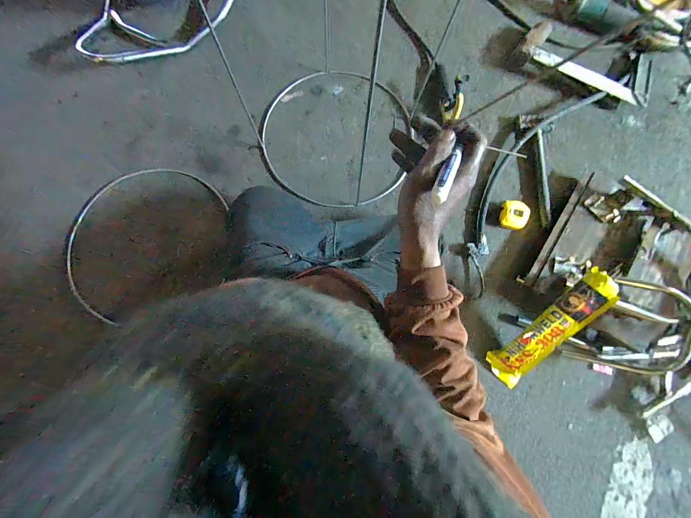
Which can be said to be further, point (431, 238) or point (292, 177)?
point (292, 177)

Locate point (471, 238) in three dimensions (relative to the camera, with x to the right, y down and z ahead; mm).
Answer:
(332, -55, 782)

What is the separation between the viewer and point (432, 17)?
93.0cm

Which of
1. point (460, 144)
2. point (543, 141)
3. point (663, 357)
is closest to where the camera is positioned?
point (460, 144)

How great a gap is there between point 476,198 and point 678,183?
1.815 feet

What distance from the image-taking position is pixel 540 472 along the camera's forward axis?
2.260 ft

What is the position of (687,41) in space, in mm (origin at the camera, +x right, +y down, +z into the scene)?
(1009, -642, 876)

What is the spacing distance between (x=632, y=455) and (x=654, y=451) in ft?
0.151

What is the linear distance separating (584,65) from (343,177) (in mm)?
780

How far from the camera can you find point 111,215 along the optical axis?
0.795 meters

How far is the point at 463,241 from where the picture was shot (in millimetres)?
780

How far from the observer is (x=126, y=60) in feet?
2.734

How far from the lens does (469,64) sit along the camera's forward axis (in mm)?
887

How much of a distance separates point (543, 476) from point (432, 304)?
2.271 feet

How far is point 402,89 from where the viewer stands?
2.800 feet

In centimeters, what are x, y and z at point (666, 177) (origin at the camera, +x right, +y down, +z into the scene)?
(87.1, -22.2, 80.7)

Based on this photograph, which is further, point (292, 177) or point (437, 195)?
point (292, 177)

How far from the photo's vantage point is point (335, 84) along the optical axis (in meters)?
0.872

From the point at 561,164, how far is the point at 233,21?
1.006m

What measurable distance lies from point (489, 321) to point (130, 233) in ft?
3.219

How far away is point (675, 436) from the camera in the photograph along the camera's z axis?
0.695 metres

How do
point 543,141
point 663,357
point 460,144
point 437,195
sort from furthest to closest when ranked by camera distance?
point 543,141 > point 663,357 > point 460,144 > point 437,195

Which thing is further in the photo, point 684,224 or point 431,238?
point 684,224
